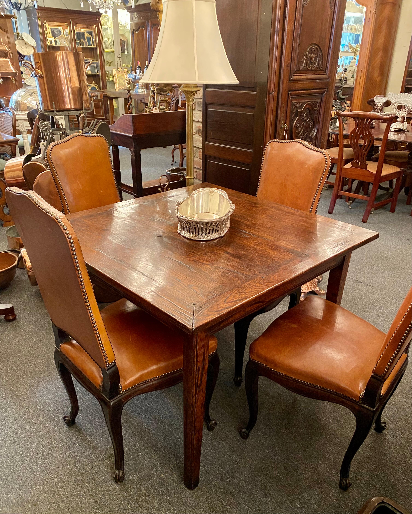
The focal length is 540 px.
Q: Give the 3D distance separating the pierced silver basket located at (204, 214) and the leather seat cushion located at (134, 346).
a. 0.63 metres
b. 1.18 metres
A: a
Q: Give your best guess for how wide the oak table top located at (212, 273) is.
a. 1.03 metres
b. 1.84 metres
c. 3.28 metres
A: a
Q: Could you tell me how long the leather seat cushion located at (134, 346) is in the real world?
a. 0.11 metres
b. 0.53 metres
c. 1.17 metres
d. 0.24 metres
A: b
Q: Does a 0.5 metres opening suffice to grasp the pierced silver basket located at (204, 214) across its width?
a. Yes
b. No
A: a
